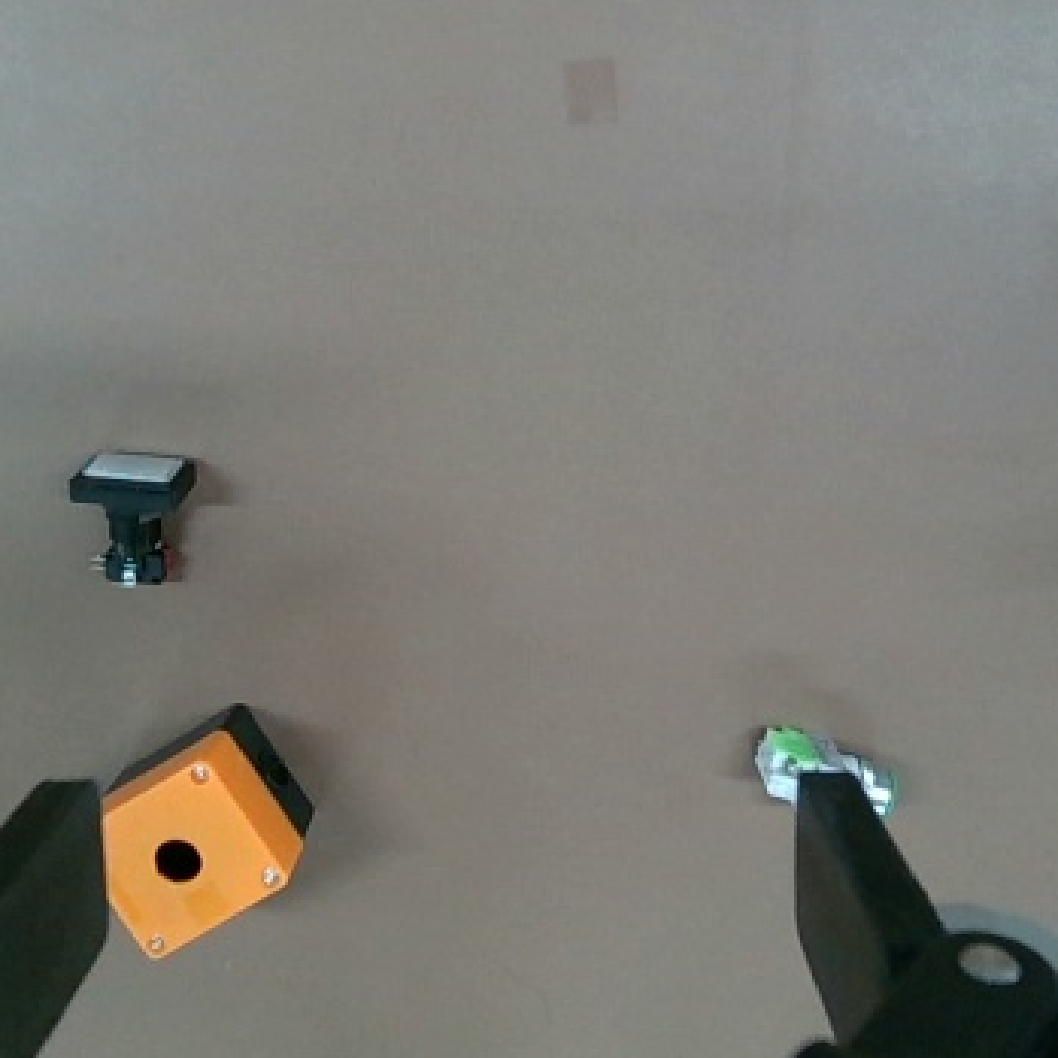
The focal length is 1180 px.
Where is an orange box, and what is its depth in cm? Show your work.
Location: (207, 816)
Opposite edges: (154, 756), (244, 911)
Apparent span = √((244 − 154)² + (911 − 756)²) = 179 px
Physical span ≈ 8.1 cm
Distance = focal length × physical span / apparent span = 1180 × 8.1 / 179 = 53.4 cm
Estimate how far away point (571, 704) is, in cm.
58.2
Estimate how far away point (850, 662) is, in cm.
57.7
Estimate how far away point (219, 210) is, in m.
0.552
